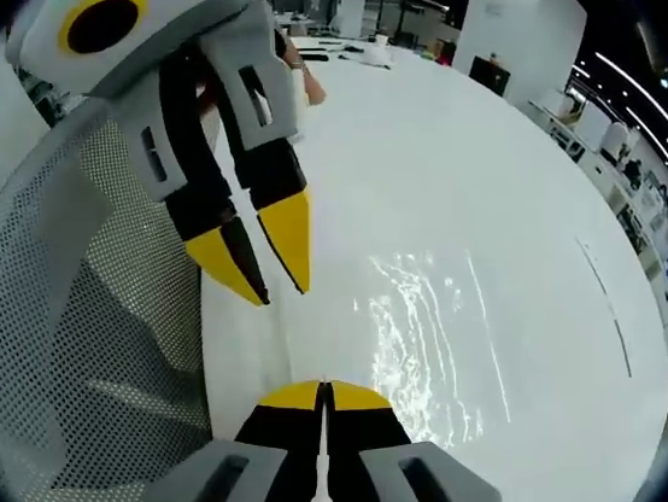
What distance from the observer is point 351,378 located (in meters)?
0.162

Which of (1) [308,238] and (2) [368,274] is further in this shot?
(2) [368,274]

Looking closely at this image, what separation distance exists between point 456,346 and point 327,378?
10.9 centimetres

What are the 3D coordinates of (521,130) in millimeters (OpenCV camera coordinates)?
(617, -394, 596)

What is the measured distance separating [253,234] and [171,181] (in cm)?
13.4

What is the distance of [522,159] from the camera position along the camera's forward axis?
17.19 inches

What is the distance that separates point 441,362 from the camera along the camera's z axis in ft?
0.571

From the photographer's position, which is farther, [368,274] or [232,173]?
[232,173]

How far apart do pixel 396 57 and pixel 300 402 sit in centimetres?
129.1

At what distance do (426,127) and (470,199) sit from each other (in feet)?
0.646

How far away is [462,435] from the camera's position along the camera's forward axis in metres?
0.139

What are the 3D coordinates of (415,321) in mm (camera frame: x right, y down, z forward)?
(66, 56, 193)

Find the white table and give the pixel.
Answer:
(479,165)

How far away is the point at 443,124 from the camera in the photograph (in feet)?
1.435

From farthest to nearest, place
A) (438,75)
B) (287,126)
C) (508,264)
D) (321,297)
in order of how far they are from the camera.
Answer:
(438,75)
(508,264)
(321,297)
(287,126)

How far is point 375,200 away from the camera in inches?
10.55

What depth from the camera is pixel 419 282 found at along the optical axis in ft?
0.703

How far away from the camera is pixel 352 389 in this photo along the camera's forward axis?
9.3 cm
